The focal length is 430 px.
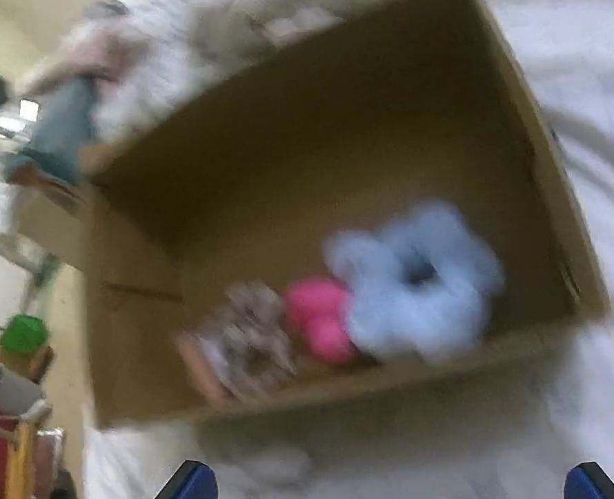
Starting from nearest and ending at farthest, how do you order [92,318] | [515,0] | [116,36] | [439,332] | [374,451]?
[439,332], [374,451], [92,318], [515,0], [116,36]

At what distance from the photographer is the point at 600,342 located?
18.3cm

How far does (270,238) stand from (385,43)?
16.0 centimetres

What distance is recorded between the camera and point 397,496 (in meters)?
0.20

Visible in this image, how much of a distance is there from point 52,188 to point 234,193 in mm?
421

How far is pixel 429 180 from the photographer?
26.6cm

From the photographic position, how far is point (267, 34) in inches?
28.87

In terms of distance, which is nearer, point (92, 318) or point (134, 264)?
point (92, 318)

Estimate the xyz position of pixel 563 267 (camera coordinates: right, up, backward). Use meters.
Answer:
(0.126, -0.004, -0.184)

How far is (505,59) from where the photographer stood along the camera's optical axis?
0.536 ft

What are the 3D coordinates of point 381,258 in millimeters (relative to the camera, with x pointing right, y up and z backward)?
(39, -5, -221)

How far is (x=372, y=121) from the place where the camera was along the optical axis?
299 millimetres

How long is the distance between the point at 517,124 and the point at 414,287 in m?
0.10

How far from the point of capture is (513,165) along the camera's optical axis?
24.1 centimetres

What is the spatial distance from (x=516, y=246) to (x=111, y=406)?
0.27m

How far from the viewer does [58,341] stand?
1775mm

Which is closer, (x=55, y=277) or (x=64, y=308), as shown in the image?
(x=64, y=308)

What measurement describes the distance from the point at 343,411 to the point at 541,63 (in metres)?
0.34

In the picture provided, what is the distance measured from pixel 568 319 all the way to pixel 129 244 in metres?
0.30

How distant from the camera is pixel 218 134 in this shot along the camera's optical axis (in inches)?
11.30

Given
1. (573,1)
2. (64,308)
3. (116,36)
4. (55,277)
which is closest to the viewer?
(573,1)

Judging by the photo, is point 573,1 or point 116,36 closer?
point 573,1

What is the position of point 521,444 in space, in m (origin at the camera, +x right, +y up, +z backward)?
(0.107, -0.096, -0.177)
